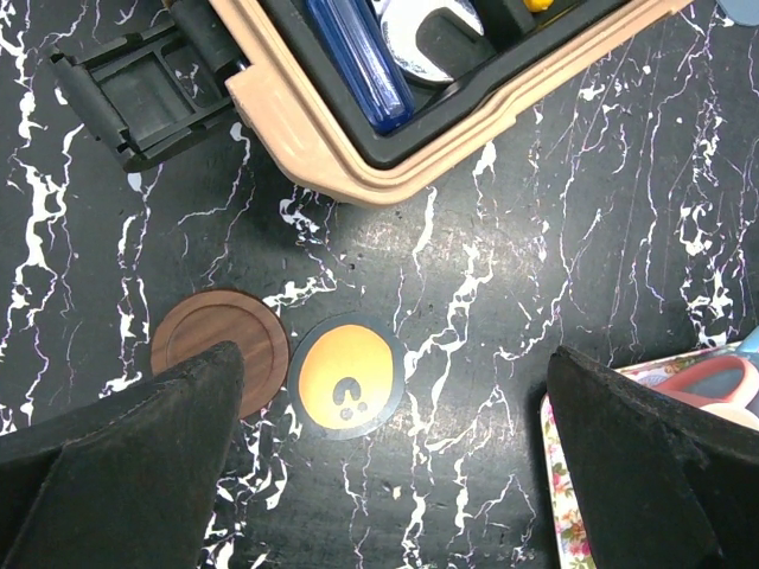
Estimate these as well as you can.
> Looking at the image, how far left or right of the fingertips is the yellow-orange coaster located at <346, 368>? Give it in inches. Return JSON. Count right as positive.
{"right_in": -1.5}
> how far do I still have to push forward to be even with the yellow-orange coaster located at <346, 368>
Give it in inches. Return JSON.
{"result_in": 4.3}
